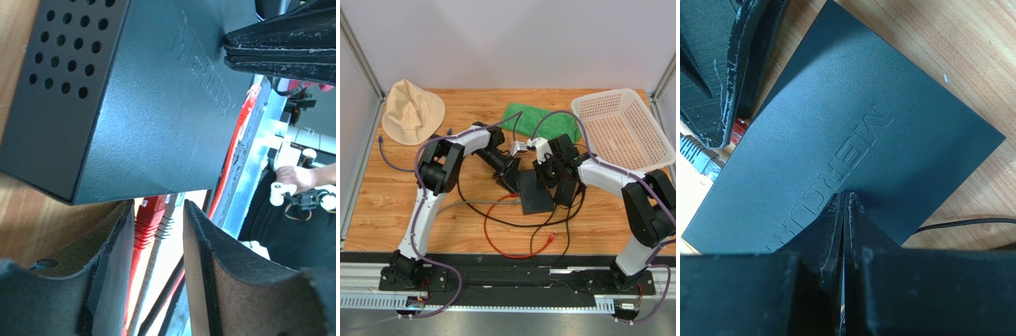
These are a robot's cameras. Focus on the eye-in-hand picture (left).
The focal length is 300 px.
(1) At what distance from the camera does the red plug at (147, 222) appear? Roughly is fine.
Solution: approx. 14 centimeters
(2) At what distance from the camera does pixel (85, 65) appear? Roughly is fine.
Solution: approx. 6 centimeters
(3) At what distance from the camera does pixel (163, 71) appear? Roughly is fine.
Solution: approx. 9 centimeters
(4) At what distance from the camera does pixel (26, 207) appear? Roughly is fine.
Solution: approx. 9 centimeters
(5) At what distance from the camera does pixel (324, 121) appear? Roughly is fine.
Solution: approx. 435 centimeters
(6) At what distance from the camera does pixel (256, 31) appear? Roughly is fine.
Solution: approx. 12 centimeters
